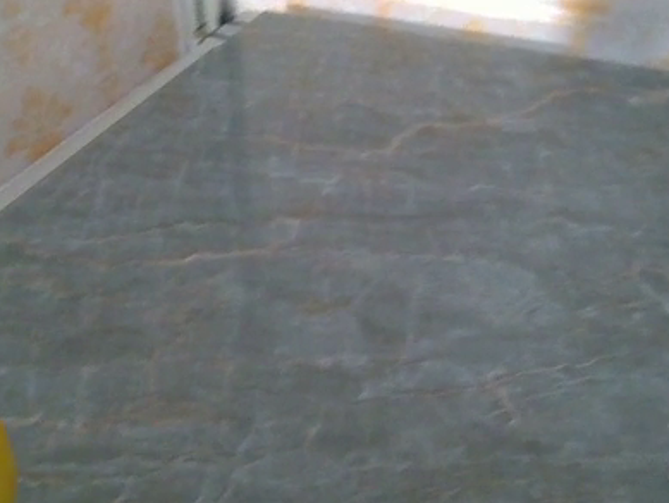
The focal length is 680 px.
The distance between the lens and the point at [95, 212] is 300 millimetres.
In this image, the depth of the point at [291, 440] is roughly 212 millimetres.
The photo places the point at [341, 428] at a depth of 216 millimetres.
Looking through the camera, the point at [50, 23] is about 402 millimetres away.
